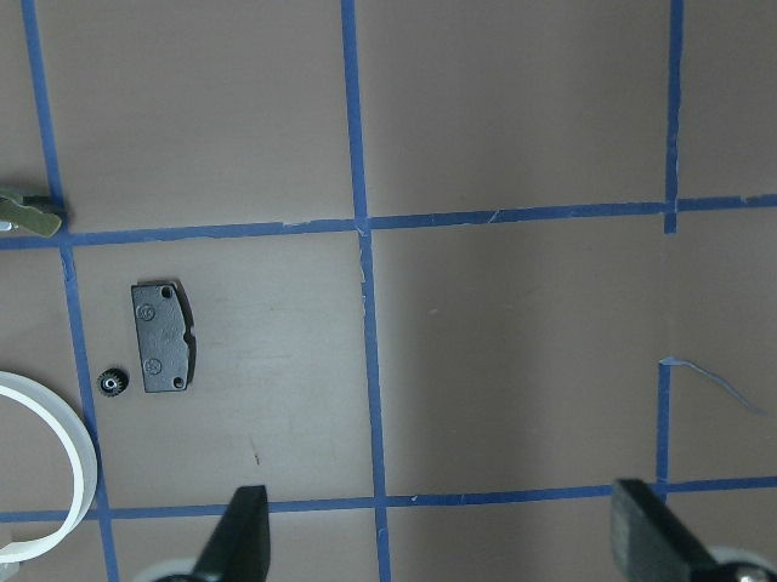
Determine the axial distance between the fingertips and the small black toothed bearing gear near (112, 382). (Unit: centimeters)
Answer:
Approx. 29.8 centimeters.
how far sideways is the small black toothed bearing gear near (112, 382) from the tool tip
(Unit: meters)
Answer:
Left 0.245 meters.
